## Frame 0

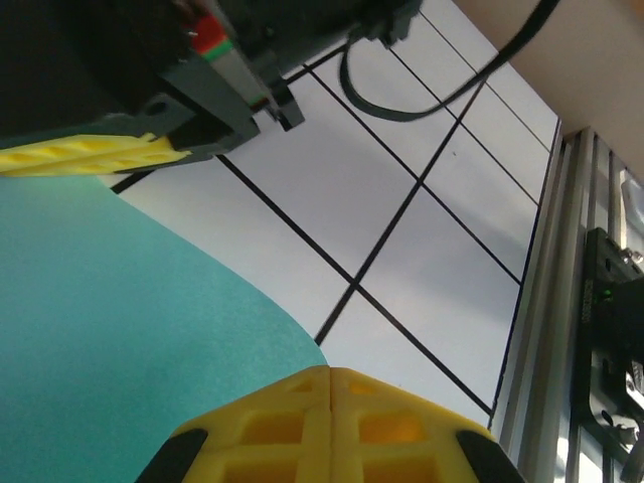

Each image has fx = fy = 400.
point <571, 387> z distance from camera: 248 mm
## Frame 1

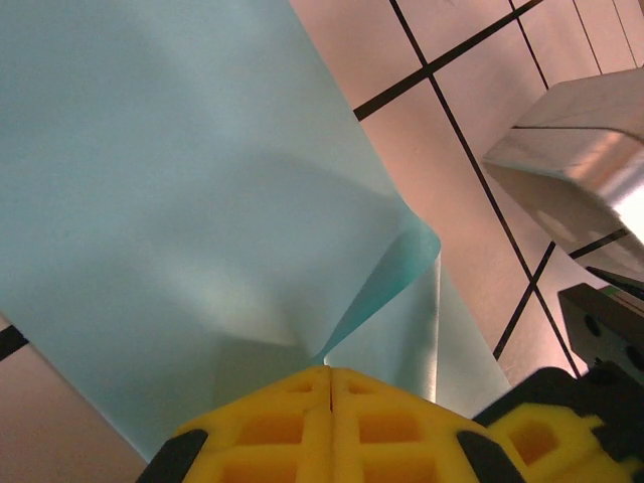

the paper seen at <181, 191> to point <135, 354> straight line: 34 mm
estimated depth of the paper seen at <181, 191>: 86 mm
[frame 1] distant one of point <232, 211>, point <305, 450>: Point <232, 211>
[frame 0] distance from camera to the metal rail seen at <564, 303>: 286 mm
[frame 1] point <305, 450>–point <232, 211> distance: 54 mm
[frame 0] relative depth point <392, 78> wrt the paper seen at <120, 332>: 166 mm
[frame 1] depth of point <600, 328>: 108 mm
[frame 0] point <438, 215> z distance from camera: 254 mm
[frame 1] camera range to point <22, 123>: 71 mm
